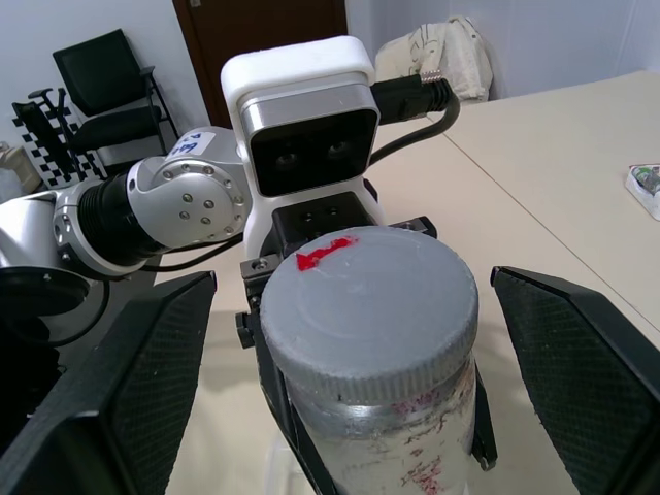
1. How far is the grey lid seen at 369,324 from where the picture was taken in millimeters? Just the number.
77
2. Not the length, the width: how wide is the grey lid seen at 369,324 in millimeters? Just the number.
43
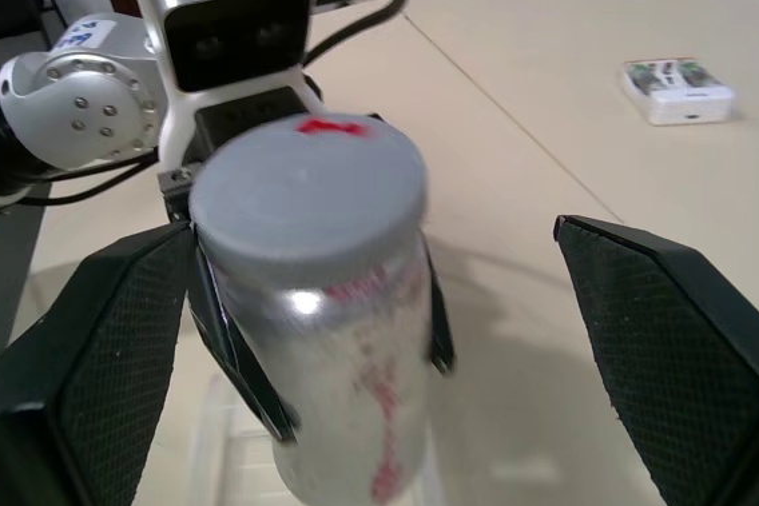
3. How far is the grey lid seen at 302,203 from where the picture was taken in millimeters? Just the number.
97
